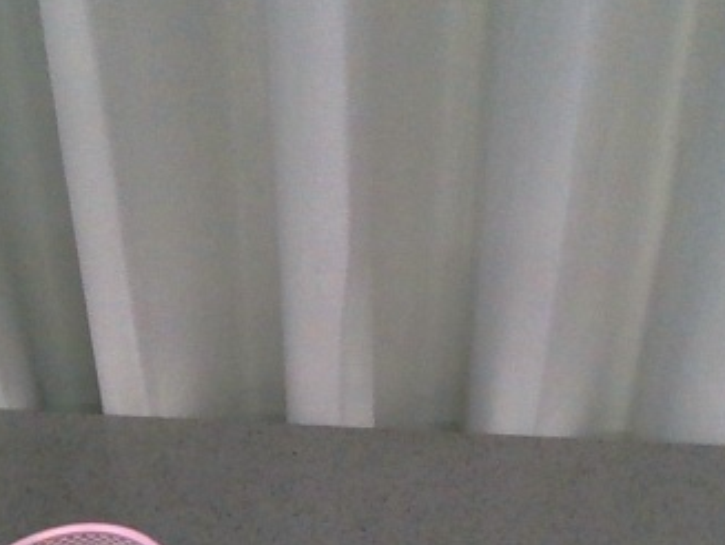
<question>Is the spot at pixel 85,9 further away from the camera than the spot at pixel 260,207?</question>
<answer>nope</answer>
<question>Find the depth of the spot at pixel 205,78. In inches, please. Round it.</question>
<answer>23 inches</answer>
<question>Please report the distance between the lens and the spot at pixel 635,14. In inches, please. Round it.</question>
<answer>21 inches</answer>
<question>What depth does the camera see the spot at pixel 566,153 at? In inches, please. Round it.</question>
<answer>22 inches</answer>
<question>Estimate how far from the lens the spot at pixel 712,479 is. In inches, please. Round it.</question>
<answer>23 inches</answer>
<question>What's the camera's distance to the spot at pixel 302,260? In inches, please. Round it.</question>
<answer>24 inches</answer>
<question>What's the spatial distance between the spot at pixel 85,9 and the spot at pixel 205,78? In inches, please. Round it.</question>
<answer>4 inches</answer>
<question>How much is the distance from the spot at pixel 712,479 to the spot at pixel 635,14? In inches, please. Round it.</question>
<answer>12 inches</answer>
